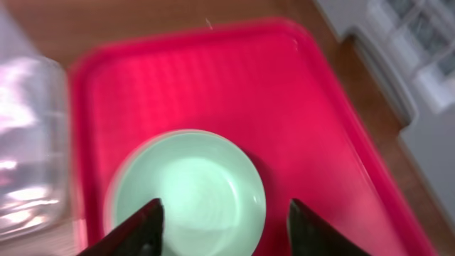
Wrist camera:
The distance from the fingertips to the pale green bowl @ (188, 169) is 5.5 in.
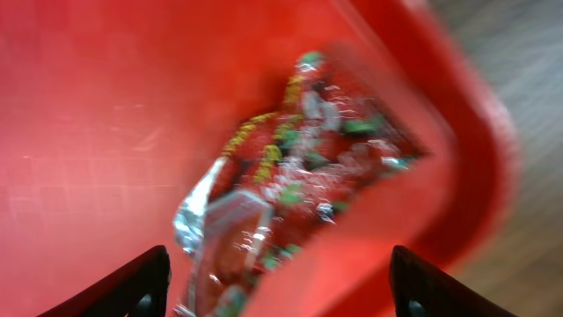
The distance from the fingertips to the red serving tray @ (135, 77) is 3.6 in.
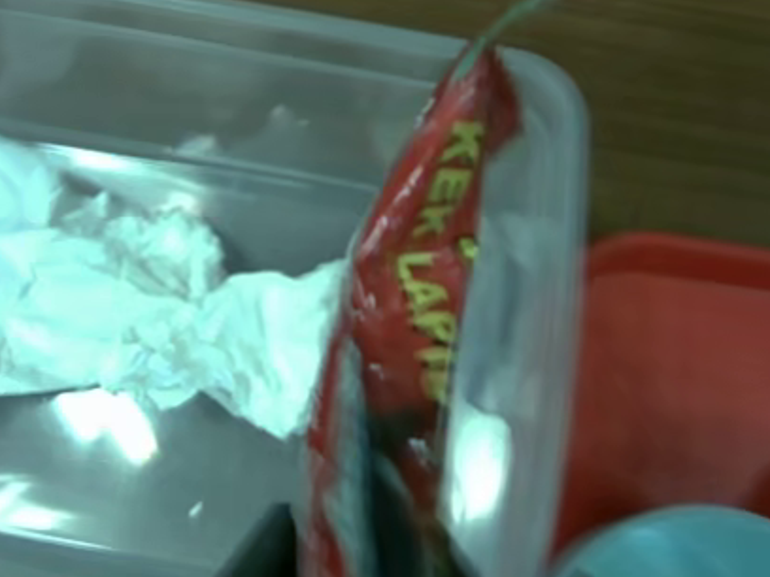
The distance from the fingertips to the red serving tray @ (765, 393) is 9.4 in.
